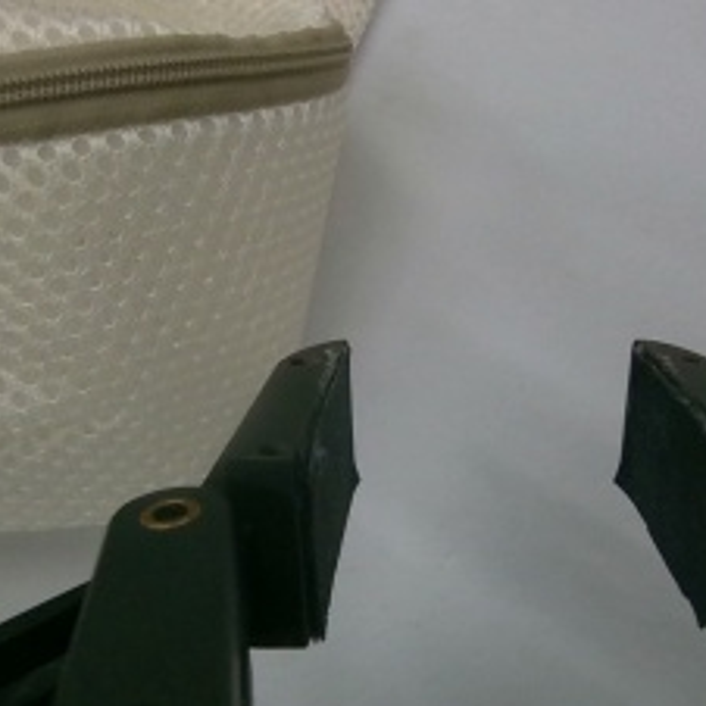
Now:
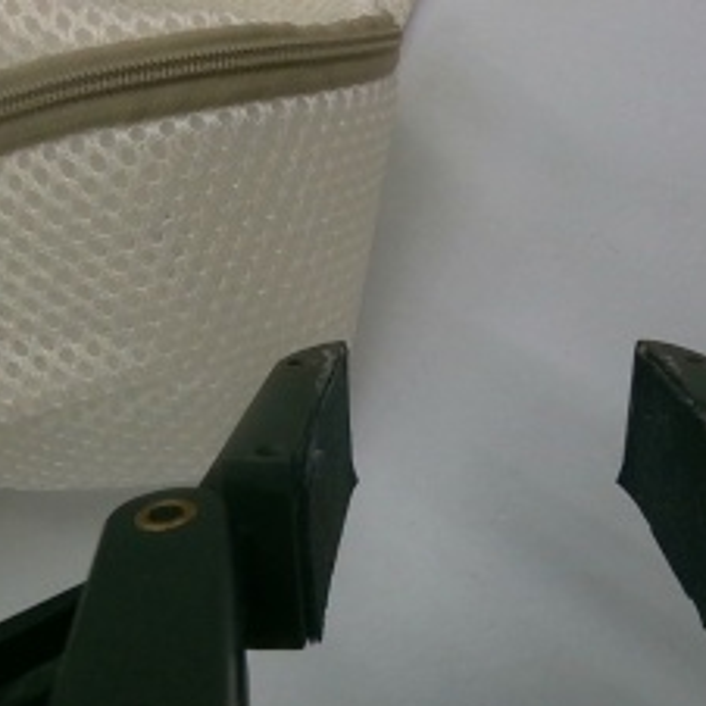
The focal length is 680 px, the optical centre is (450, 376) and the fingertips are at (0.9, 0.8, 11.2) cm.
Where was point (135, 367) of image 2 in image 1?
[46, 404]
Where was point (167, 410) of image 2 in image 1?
[83, 450]
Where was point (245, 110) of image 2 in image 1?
[172, 127]
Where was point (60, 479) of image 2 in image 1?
out of view
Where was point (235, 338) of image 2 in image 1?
[160, 373]
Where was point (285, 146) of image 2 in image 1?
[215, 167]
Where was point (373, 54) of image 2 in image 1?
[317, 69]
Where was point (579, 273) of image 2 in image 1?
[553, 284]
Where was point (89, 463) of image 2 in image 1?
out of view
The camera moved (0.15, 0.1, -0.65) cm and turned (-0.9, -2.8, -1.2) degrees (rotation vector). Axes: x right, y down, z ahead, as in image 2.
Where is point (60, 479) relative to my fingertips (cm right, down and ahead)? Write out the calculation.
Same point in image 1: out of view, so can't triangulate
Depth by eye ≈ 15.9 cm
Right of the camera = (x - centre x) × depth / focal length = (60 - 450) × 15.9 / 680 = -9.1 cm
Down from the camera = (y - centre y) × depth / focal length = (479 - 376) × 15.9 / 680 = 2.4 cm
Offset = (right, down, depth) - fingertips = (-9.1, 2.4, 15.9) - (0.9, 0.8, 11.2) = (-10.0, 1.6, 4.7) cm
Between the fingers? no
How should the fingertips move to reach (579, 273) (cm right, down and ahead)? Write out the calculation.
Same point in image 1: (553, 284)
Lens distortion: small, but there's too little parallax to triangulate reliably
Depth by eye ≈ 18.5 cm
Right of the camera = (x - centre x) × depth / focal length = (579 - 450) × 18.5 / 680 = 3.5 cm
Down from the camera = (y - centre y) × depth / focal length = (273 - 376) × 18.5 / 680 = -2.8 cm
Offset = (right, down, depth) - fingertips = (3.5, -2.8, 18.5) - (0.9, 0.8, 11.2) = (2.6, -3.6, 7.3) cm
Between the fingers? no
